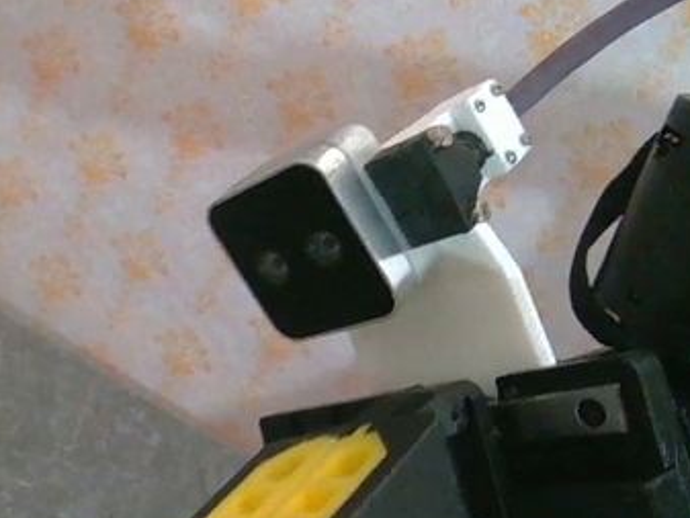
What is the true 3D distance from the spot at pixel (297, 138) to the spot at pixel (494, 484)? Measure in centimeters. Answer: 49.8 centimeters
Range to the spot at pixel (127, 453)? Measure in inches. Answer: 23.8 inches
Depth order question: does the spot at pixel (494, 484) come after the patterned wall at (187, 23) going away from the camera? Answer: No
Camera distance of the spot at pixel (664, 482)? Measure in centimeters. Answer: 16.1 centimeters
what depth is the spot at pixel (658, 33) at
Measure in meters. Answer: 0.579 meters
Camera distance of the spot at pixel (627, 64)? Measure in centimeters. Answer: 58.7 centimeters
